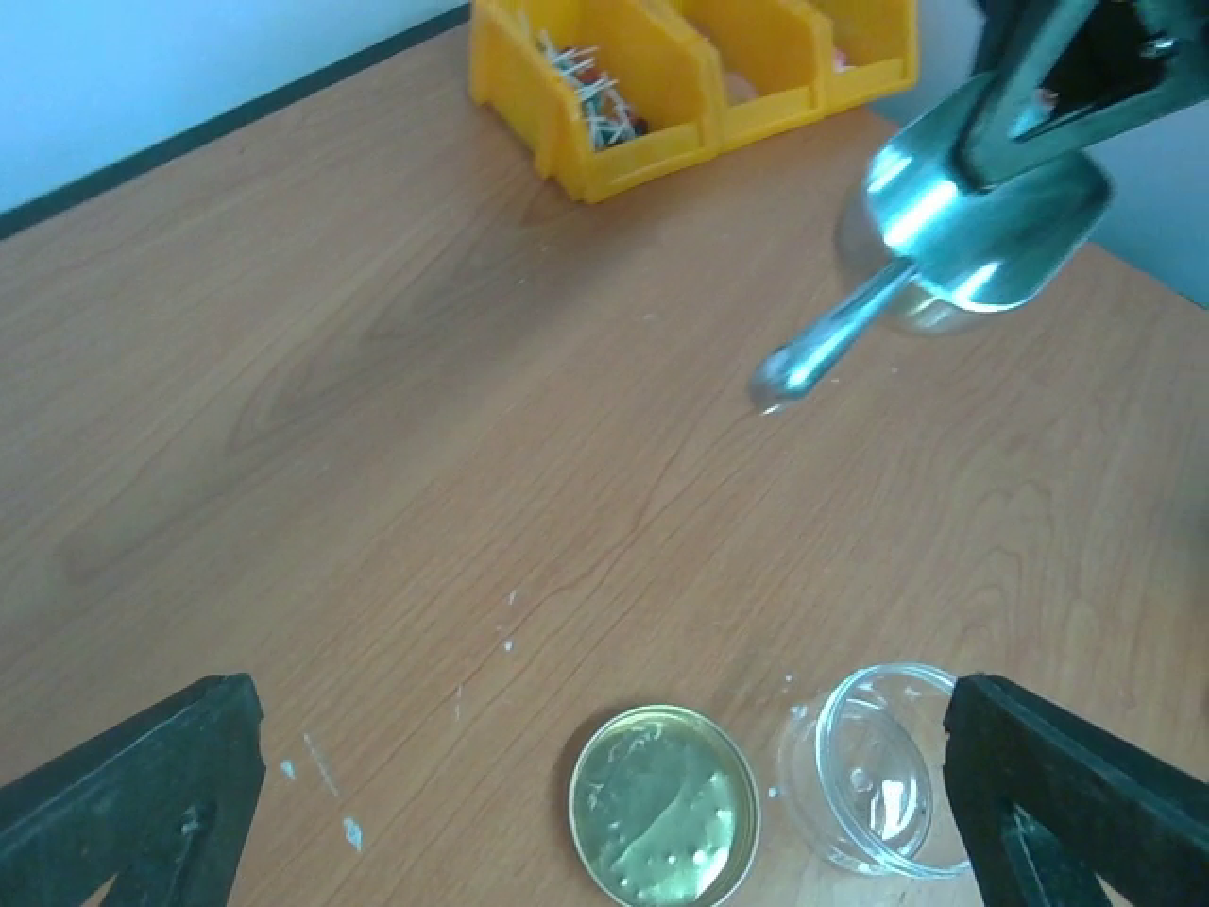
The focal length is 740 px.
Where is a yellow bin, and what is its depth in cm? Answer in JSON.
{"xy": [673, 55], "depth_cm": 51.8}
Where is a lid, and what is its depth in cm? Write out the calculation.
Location: (665, 798)
Opposite edges: (569, 805), (758, 805)
Size in pixels = 758 - 569 = 189 px
Actual size ≈ 8.7 cm
Depth = focal length · actual size / size in pixels = 740 · 8.7 / 189 = 34.1 cm
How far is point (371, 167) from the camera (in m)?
0.508
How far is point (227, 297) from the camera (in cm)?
42.9
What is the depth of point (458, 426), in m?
0.413
